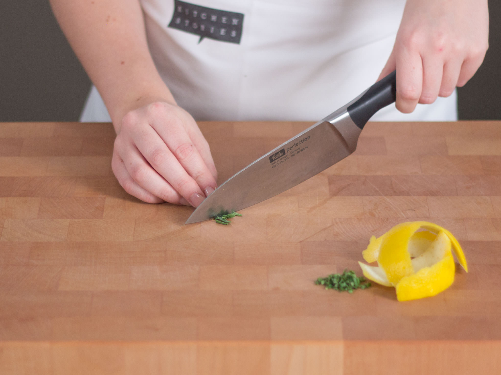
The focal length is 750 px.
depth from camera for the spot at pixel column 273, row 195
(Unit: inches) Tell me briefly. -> About 28.9 inches from the camera.
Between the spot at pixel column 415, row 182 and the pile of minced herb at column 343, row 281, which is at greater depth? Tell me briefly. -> That would be the spot at pixel column 415, row 182.
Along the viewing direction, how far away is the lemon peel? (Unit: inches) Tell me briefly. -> That's 26.1 inches.
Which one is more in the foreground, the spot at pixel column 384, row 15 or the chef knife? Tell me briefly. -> It looks like the chef knife is nearer.
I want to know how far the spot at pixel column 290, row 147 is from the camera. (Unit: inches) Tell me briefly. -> Roughly 28.1 inches.
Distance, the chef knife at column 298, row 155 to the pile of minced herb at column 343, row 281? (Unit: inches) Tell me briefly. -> Roughly 5.3 inches in a straight line.
